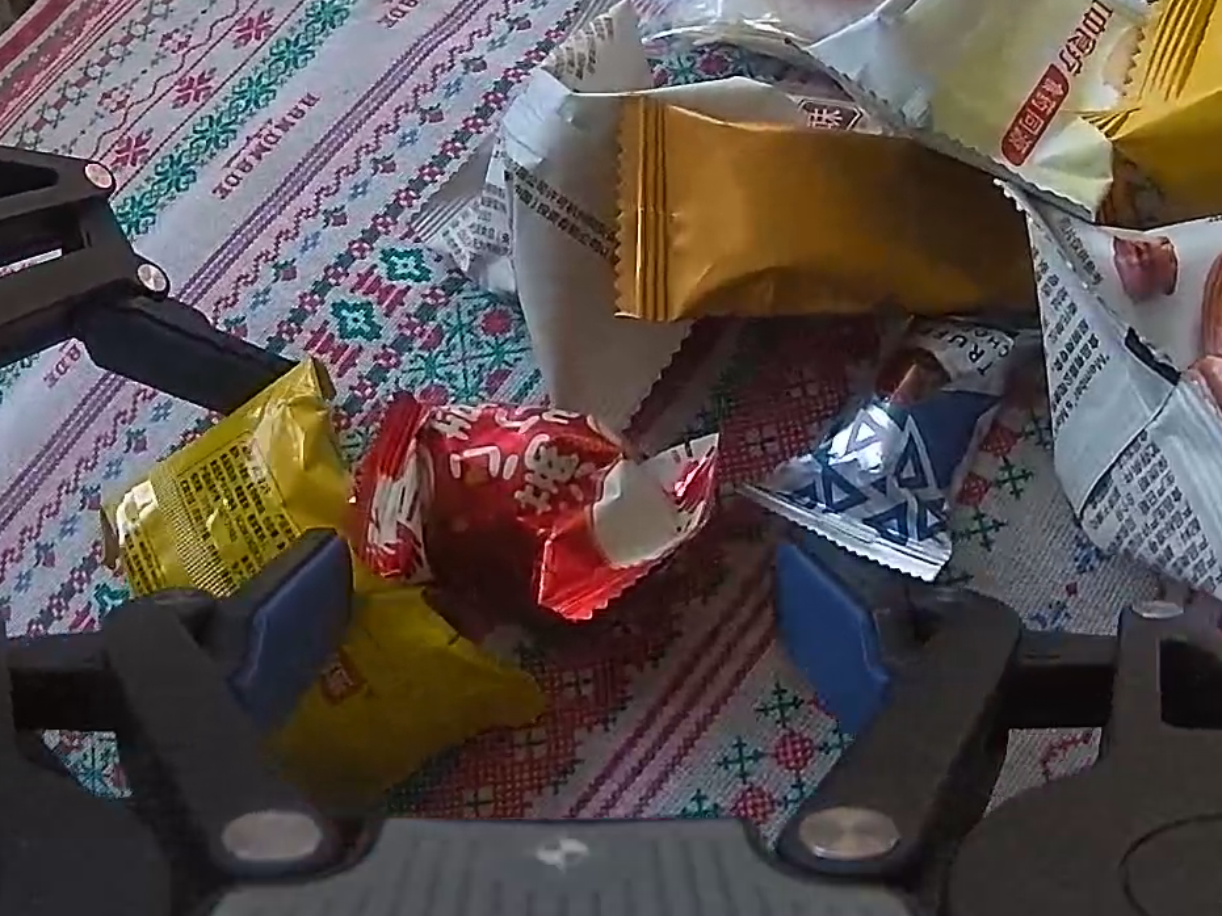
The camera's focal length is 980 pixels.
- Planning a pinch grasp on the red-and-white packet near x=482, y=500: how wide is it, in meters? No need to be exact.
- 0.03 meters
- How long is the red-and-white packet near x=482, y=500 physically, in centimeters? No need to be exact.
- 6 centimeters
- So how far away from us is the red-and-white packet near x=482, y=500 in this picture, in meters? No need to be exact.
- 0.16 meters
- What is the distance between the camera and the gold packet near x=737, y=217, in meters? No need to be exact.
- 0.17 meters
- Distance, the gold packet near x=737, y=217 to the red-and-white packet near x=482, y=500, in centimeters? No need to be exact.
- 7 centimeters
